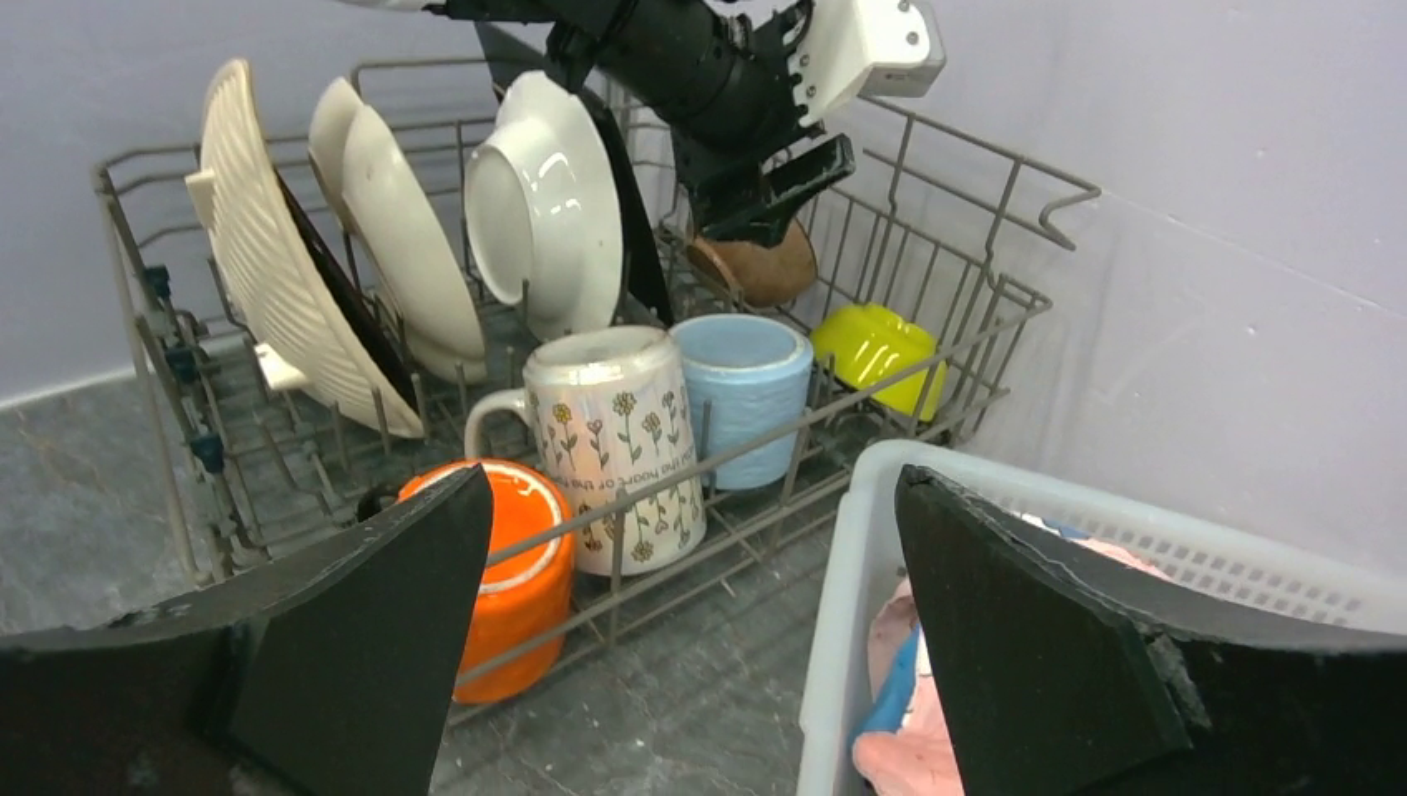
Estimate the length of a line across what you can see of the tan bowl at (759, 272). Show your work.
Real span ~ 9.9 cm
Edges: (702, 276), (815, 259)
Span in pixels = sqrt((815 - 702)**2 + (276 - 259)**2) = 114 px
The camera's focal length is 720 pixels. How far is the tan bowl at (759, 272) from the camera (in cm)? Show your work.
Depth = focal length * real span / span in pixels = 720 * 9.9 / 114 = 62.5 cm
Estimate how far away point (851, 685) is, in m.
0.328
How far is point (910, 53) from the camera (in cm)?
33.7
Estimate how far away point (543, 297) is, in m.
0.508
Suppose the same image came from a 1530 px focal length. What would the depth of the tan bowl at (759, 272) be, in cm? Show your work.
Depth = focal length * real span / span in pixels = 1530 * 9.9 / 114 = 132.9 cm
